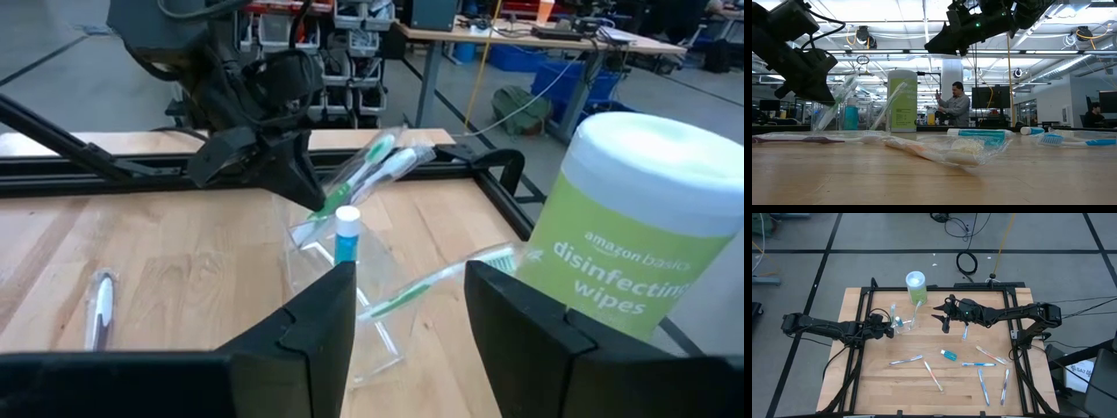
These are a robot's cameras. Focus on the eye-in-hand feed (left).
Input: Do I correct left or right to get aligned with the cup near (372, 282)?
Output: left
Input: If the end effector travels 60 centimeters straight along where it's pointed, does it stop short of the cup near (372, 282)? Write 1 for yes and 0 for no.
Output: 0
